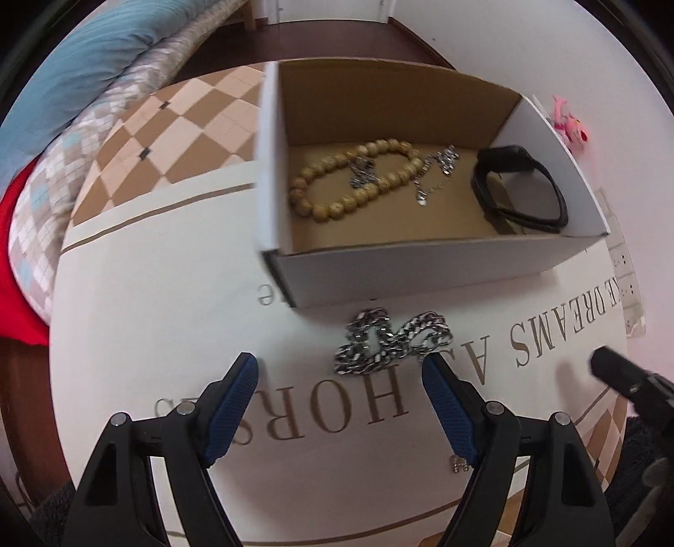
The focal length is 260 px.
Input: What depth does the camera see the spot at pixel <445, 485> at? Give it in mm.
Output: 109
Input: dist the spot at pixel <257, 287> to the spot at pixel <445, 485>? Give it in mm.
Output: 161
Input: What's the depth of the spot at pixel <254, 219> in this frame? Give it in mm.
Output: 147
Input: Straight-line distance, the spot at pixel <545, 306> to the spot at pixel <218, 205>? Give it in mm.
Output: 239
Input: what depth is the spot at pixel <257, 287> at
Give it in mm.
Output: 135
Input: Depth of the spot at pixel <218, 205> from the viewer? Give it in mm.
Output: 148
